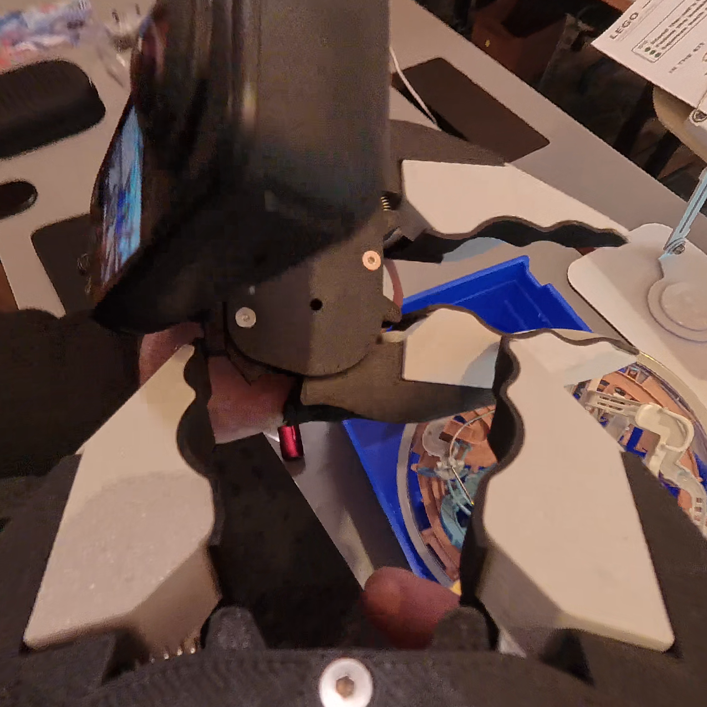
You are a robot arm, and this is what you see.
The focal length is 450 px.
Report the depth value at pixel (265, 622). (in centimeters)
Approximately 31.6 centimeters
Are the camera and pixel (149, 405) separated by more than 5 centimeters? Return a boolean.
True
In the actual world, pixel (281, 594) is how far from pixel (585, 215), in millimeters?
Approximately 316 millimeters
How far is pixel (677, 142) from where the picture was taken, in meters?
Approximately 1.919 meters
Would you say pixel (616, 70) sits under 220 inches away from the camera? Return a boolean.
True
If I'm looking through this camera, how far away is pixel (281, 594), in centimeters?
Approximately 32.8 centimeters
